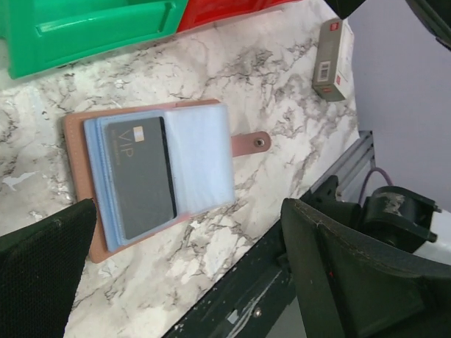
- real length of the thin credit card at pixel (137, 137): 9 cm.
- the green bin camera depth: 16 cm.
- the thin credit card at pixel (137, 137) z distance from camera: 24 cm.
